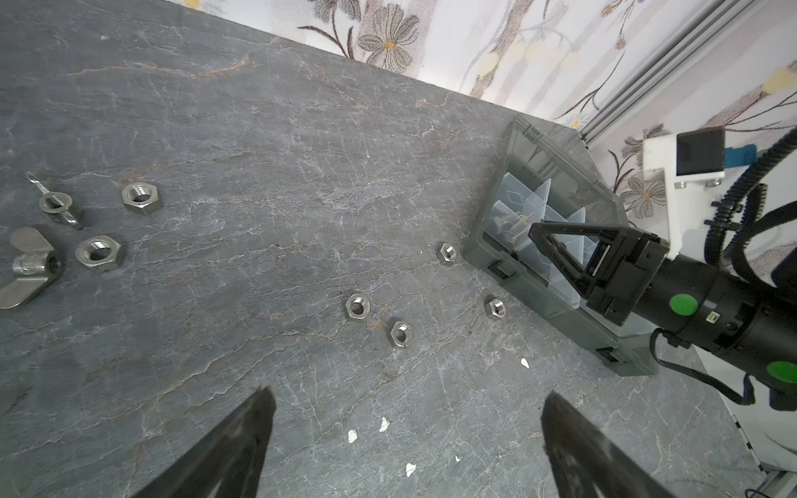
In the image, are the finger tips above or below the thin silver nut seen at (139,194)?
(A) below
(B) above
A
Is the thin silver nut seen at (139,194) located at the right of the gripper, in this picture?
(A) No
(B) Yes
A
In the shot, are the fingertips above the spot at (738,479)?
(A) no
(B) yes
B
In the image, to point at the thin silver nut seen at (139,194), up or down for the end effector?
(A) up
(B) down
A
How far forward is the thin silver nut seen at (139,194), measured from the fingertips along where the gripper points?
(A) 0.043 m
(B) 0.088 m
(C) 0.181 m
C
